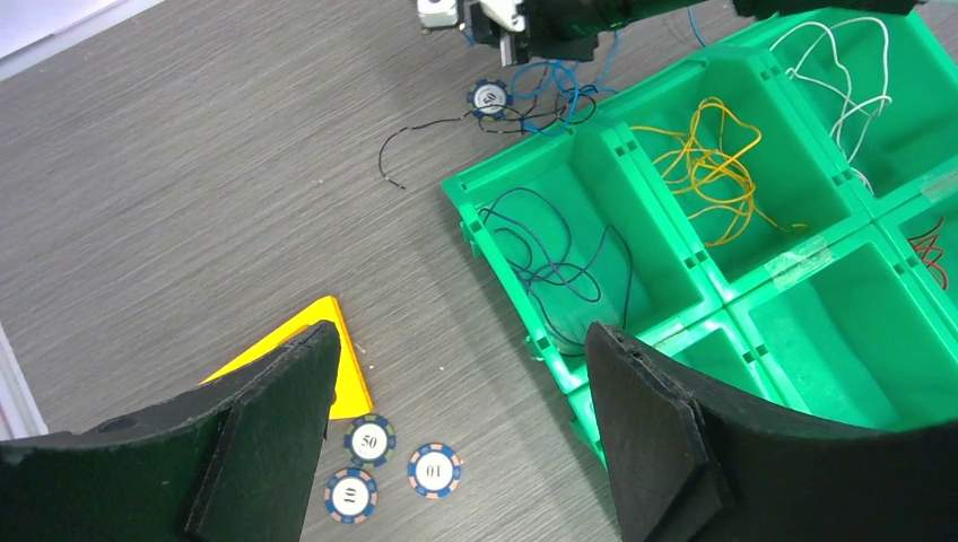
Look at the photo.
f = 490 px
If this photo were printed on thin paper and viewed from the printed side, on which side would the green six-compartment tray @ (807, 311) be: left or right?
right
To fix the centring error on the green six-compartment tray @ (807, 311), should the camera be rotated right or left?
right
